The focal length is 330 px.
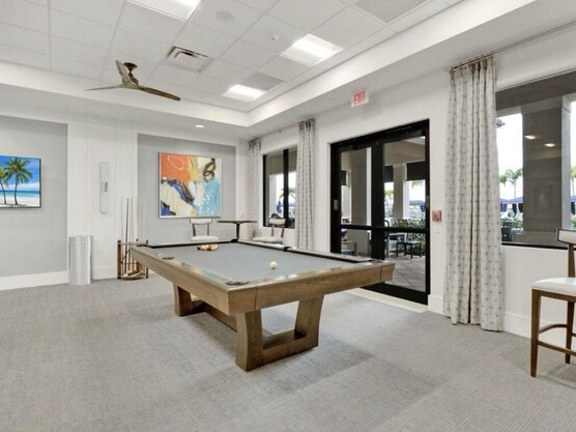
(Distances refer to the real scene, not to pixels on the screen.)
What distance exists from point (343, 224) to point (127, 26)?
4.01m

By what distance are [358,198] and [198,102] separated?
11.0ft

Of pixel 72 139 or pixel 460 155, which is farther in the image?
pixel 72 139

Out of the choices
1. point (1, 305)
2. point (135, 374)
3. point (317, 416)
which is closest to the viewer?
point (317, 416)

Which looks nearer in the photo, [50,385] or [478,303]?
[50,385]

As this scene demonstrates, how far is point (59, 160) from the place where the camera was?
560cm

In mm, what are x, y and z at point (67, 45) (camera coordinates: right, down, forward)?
(-2645, -2051, 3894)

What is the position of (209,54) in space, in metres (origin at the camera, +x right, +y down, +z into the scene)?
(-1.01, -2.07, 4.19)

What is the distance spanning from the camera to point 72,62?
14.3 feet

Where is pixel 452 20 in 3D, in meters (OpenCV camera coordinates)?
(1.61, -1.92, 3.25)

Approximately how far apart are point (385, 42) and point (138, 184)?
16.4 feet

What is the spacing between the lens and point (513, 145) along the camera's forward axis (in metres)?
3.58

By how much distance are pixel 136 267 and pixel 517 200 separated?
6.04 meters

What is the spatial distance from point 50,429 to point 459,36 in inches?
173

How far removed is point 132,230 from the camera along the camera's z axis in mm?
6197

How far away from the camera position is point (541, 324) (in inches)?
124

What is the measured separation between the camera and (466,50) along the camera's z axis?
137 inches

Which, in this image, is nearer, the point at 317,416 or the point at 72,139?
the point at 317,416

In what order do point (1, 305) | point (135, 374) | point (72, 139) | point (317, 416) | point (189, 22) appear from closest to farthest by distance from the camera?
1. point (317, 416)
2. point (135, 374)
3. point (189, 22)
4. point (1, 305)
5. point (72, 139)

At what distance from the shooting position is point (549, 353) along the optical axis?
282cm

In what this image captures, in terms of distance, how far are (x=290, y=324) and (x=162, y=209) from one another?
420 cm

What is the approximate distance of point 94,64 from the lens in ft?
14.5

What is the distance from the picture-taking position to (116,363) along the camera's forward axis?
2.57 m
